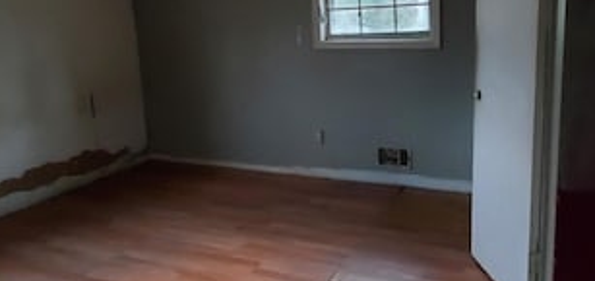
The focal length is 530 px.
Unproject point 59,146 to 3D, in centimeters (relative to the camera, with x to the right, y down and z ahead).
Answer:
(-172, 3, 395)

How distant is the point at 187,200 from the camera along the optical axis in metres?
3.72

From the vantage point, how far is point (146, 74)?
181 inches

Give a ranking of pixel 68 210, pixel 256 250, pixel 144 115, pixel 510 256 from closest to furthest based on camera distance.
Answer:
pixel 510 256
pixel 256 250
pixel 68 210
pixel 144 115

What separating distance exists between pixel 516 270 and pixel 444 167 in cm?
150

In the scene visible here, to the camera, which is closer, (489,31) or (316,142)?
(489,31)

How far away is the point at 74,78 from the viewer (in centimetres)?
400

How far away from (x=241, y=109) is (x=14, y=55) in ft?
5.30

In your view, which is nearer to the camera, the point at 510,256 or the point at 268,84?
the point at 510,256

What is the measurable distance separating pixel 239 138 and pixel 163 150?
79cm

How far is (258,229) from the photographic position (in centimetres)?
317

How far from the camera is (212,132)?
446 centimetres

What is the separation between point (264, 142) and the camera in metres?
4.27

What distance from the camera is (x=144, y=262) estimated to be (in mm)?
2824

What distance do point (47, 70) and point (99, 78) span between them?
465 mm

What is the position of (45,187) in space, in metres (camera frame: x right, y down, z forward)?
(-1.78, 0.32, 3.89)

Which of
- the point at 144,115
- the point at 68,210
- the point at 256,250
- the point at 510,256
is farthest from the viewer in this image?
the point at 144,115

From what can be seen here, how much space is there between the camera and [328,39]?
3.83 m

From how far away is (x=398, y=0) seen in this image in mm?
3601

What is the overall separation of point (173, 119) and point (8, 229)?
158 centimetres

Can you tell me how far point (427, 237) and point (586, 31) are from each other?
7.37ft

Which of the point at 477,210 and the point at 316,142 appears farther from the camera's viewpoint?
the point at 316,142

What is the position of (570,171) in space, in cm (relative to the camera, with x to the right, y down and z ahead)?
(49, 5, 93)
